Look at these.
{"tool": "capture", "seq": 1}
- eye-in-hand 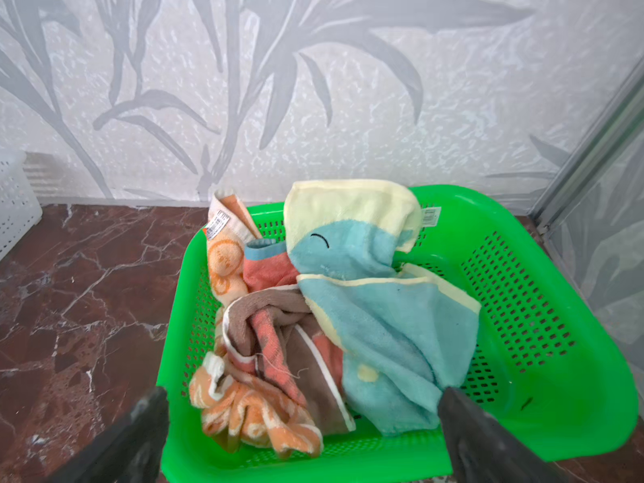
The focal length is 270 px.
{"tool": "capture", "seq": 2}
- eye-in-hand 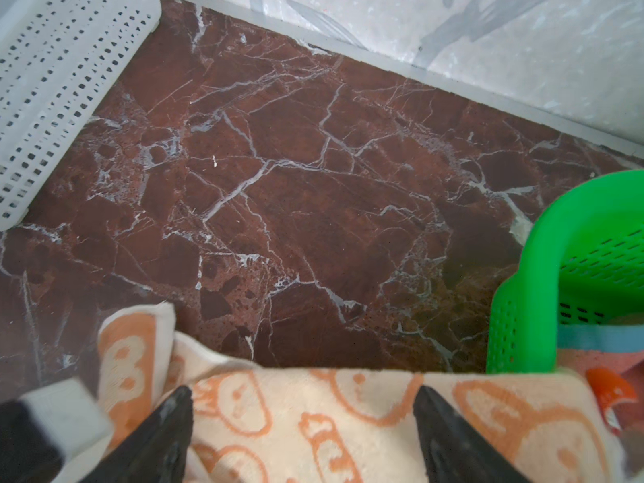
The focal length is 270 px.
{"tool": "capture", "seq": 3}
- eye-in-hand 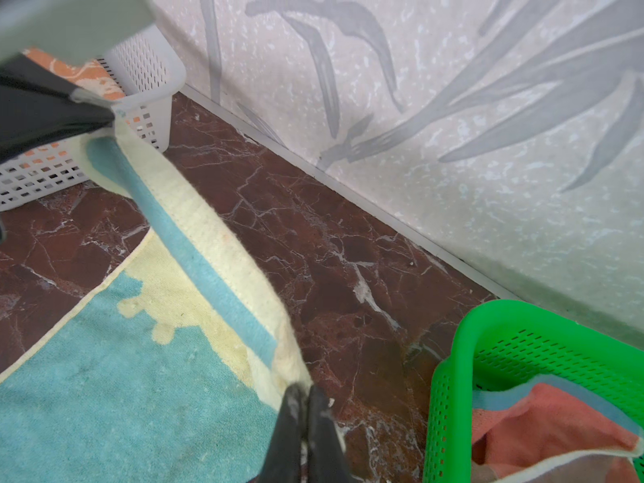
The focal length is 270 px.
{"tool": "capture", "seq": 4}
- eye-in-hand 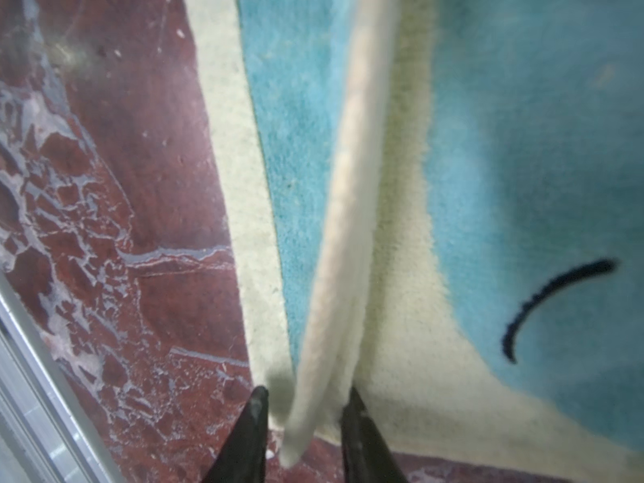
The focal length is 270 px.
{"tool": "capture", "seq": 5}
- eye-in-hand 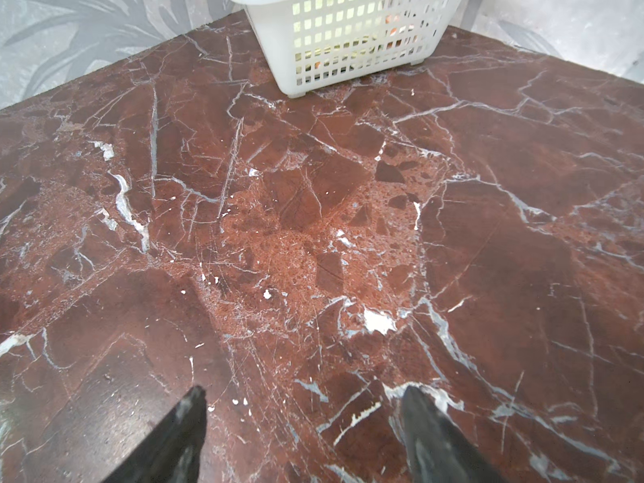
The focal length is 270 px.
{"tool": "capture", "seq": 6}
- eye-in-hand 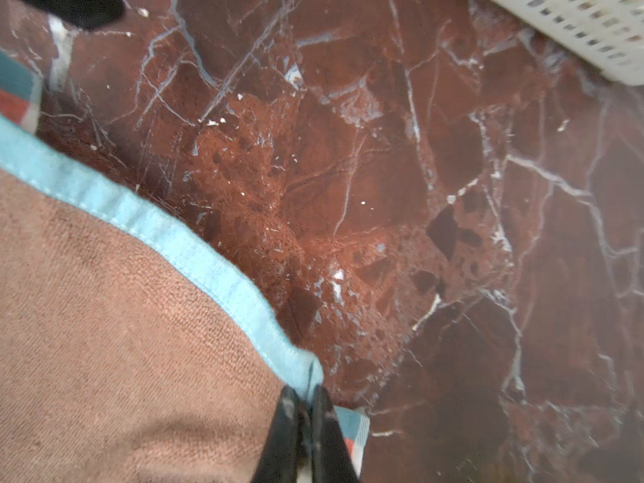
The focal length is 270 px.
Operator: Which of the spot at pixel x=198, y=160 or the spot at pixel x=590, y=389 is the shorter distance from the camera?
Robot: spot at pixel x=198, y=160
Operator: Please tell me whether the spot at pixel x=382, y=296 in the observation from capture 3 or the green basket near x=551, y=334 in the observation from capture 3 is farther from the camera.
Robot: spot at pixel x=382, y=296 in the observation from capture 3
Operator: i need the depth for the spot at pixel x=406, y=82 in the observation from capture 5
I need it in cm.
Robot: 33.3
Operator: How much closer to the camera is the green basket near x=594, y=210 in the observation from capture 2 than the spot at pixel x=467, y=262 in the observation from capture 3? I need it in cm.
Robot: 26.1
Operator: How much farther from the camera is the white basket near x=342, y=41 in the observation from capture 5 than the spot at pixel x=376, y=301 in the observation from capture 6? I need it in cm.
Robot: 11.6
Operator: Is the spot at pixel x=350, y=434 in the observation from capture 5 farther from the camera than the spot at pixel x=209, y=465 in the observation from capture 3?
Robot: No
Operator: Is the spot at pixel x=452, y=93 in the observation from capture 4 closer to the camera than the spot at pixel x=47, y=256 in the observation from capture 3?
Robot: Yes
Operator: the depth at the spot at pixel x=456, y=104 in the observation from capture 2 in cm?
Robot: 27.4
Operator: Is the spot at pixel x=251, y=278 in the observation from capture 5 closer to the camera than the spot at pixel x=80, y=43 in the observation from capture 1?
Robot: Yes
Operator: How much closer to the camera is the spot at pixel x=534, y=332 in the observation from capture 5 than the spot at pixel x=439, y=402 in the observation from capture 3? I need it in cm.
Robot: 7.7
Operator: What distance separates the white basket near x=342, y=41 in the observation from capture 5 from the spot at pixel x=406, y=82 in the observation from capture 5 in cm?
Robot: 9.5
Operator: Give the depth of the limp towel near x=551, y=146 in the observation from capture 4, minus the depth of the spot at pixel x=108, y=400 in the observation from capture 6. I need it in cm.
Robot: -5.1
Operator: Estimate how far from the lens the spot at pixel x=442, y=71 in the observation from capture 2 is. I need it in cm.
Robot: 30.1
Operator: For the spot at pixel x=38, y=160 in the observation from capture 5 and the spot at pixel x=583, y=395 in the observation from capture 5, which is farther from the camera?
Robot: spot at pixel x=38, y=160 in the observation from capture 5
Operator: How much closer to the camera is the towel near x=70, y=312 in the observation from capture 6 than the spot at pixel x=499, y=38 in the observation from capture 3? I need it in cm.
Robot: 12.6
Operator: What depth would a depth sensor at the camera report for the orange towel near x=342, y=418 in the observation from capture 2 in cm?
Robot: 14.8
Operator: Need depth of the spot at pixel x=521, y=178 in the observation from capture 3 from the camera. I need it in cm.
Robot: 30.0
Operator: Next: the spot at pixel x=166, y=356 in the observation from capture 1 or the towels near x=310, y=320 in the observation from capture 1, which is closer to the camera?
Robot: spot at pixel x=166, y=356 in the observation from capture 1
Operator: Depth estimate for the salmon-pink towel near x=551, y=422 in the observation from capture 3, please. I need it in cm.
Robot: 28.4
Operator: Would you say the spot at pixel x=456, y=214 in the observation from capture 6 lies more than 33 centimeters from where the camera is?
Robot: No
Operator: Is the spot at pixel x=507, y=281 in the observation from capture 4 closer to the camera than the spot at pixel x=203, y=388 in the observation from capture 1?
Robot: Yes
